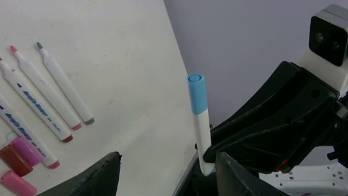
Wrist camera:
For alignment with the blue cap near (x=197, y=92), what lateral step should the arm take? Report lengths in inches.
right 0.7 in
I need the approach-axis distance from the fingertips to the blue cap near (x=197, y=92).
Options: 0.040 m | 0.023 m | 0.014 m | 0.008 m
0.040 m
